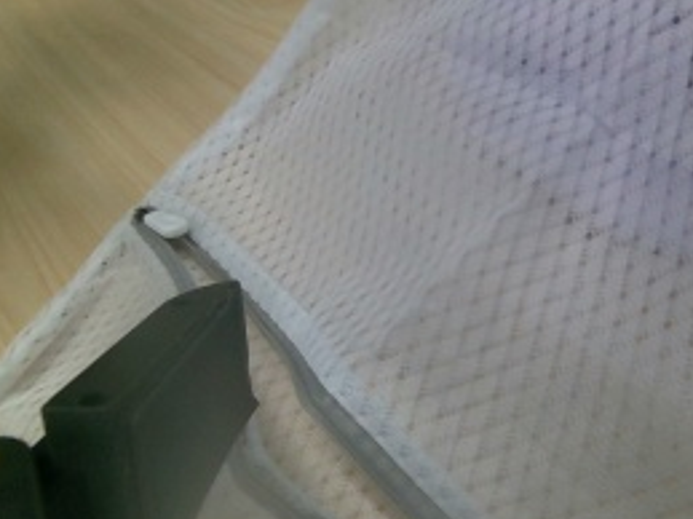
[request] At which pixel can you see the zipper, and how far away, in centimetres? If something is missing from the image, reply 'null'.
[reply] (306, 370), 18.4 cm
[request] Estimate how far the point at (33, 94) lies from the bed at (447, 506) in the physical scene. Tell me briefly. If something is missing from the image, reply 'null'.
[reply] null
